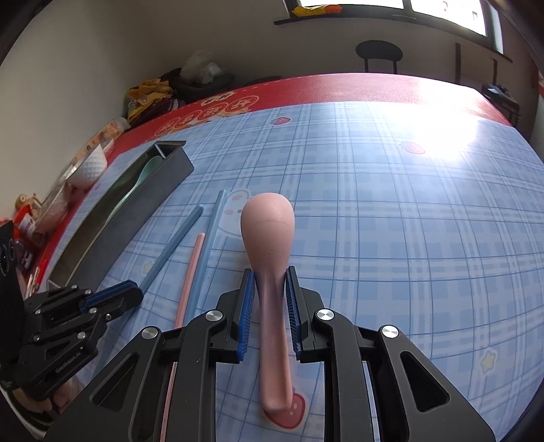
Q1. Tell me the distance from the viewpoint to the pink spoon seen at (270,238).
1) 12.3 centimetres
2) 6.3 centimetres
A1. 1

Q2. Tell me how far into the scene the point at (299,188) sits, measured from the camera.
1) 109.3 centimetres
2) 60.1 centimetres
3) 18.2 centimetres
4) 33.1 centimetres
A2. 3

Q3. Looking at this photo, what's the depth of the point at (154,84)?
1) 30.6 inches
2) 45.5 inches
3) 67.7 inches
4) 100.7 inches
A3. 1

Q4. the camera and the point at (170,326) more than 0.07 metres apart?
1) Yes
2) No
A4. 1

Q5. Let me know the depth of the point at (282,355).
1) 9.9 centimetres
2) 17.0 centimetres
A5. 1

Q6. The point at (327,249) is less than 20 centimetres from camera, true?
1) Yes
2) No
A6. 1

